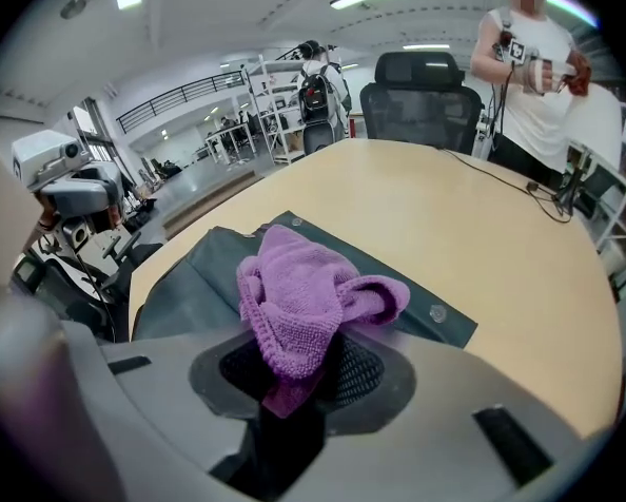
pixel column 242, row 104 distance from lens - 347 centimetres.
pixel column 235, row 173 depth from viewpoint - 281 centimetres.
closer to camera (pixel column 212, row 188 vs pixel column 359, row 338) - Pixel column 359, row 338.
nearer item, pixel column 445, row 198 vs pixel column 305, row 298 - Pixel column 305, row 298.
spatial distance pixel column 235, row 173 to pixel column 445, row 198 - 346 centimetres.
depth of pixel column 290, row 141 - 283 centimetres.
